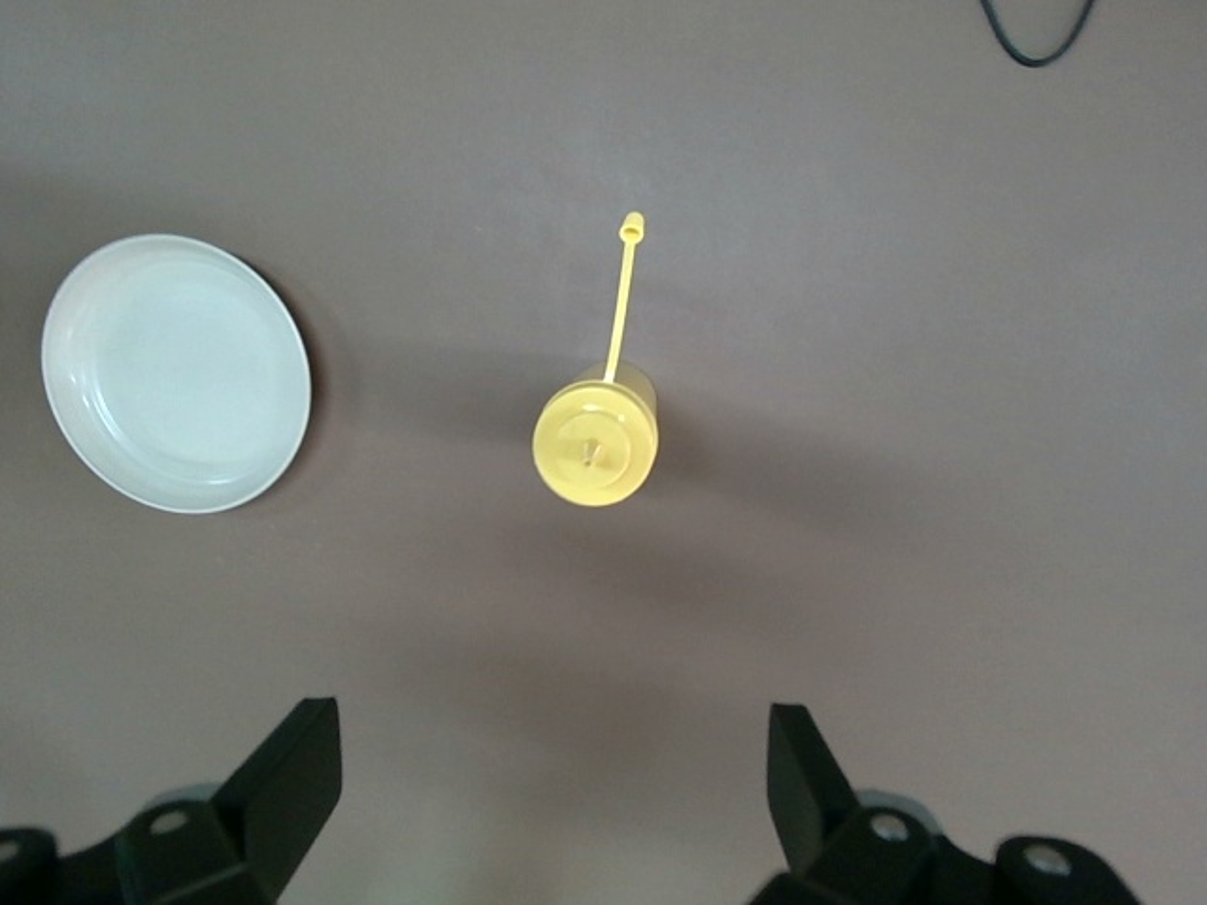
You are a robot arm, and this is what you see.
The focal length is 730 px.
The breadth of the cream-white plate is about 19 centimeters.
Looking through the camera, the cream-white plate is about 53 centimeters away.
